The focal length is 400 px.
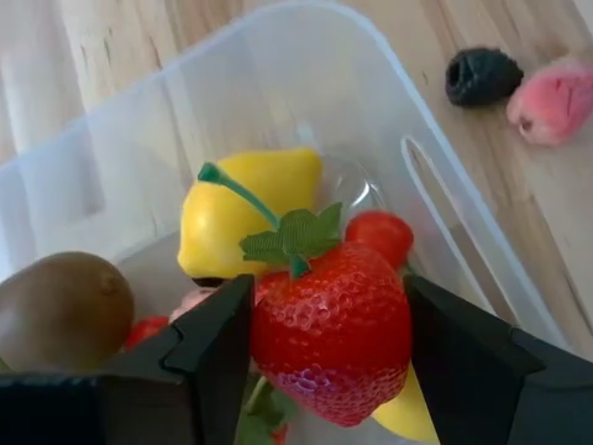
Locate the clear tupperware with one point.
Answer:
(272, 74)

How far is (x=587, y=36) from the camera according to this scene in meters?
0.146

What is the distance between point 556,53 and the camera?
0.148 meters

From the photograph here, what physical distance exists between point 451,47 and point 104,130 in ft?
0.509

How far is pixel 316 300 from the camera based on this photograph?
0.084 m

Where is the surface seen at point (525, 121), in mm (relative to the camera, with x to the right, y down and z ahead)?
(84, -37, 146)

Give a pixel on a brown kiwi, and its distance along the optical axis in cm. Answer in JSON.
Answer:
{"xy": [56, 309], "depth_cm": 13.4}

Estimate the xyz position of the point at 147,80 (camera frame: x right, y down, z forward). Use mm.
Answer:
(-68, -65, 184)

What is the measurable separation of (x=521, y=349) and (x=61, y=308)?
13.6cm

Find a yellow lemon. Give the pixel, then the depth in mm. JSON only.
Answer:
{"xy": [241, 210], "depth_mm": 127}

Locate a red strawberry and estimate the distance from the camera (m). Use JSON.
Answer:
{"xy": [334, 335], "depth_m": 0.082}

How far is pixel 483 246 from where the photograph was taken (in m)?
0.145

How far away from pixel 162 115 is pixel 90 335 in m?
0.098

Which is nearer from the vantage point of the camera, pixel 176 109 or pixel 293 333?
pixel 293 333

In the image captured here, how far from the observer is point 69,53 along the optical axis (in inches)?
7.69

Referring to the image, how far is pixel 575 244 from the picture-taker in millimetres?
139

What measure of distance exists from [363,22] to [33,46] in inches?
6.45

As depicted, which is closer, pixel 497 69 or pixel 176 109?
pixel 497 69

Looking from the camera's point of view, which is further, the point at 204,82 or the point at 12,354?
the point at 204,82

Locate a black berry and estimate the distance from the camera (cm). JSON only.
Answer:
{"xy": [483, 74], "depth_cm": 14.3}

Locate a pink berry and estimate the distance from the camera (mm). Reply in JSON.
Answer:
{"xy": [554, 99], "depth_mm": 139}

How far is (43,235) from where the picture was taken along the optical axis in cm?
18.6

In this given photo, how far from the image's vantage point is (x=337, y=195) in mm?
159
